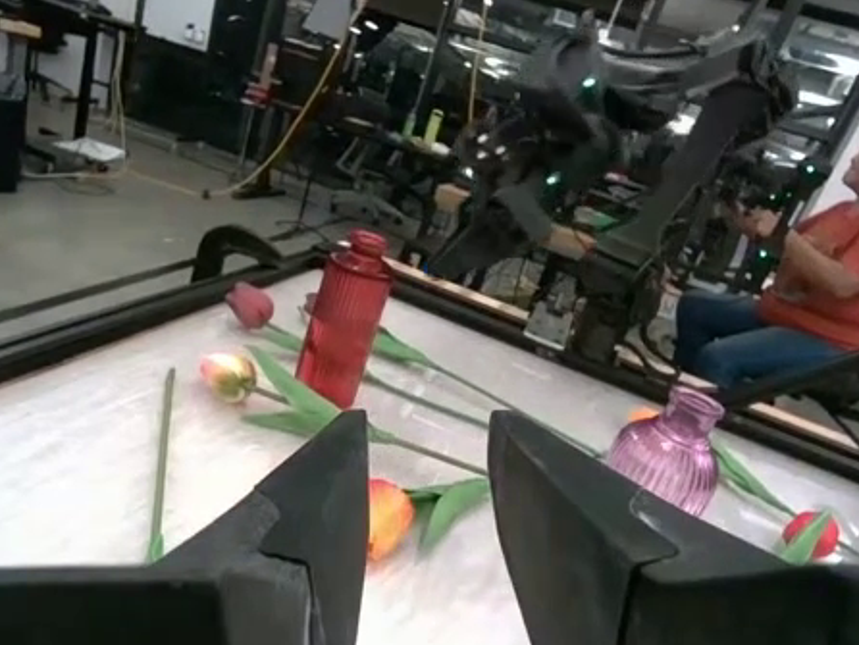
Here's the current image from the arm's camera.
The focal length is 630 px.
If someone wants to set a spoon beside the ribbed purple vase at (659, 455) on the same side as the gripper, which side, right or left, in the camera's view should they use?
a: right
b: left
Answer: b
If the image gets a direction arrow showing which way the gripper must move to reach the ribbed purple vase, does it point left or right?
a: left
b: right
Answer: b
